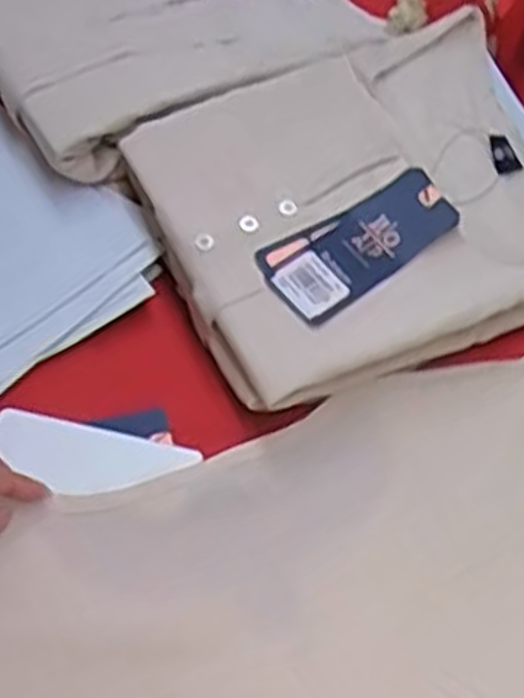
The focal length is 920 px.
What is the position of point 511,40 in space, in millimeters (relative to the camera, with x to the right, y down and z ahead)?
(186, -225, 698)

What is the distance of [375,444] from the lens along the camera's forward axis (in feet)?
1.682

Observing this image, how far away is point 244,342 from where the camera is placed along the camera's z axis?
52.3cm

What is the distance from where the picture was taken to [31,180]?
2.222 ft

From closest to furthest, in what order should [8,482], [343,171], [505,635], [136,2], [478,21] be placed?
[505,635] < [8,482] < [343,171] < [478,21] < [136,2]

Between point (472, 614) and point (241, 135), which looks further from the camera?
point (241, 135)

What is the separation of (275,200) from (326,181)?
0.036m

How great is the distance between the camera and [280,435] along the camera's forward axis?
52.8 cm

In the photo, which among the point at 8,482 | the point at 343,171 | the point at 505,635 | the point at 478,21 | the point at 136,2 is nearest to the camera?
the point at 505,635

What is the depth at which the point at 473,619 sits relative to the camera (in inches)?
17.78

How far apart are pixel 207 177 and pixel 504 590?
297mm

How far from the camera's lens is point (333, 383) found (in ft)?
1.704

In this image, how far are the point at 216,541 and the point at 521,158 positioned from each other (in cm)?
31.3

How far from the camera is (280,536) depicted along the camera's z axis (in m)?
0.485

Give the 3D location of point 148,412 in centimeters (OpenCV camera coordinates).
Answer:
(-6.4, 3.8, 53.5)

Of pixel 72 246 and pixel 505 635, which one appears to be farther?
pixel 72 246

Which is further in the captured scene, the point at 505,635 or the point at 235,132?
the point at 235,132

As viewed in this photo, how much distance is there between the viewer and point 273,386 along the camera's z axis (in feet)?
1.653

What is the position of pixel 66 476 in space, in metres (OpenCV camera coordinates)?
(-0.109, 0.073, 0.530)

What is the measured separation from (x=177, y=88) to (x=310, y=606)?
34.7 cm

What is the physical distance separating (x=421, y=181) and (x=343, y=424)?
15.6cm

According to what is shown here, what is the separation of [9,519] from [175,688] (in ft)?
0.431

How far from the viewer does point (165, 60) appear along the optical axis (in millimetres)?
653
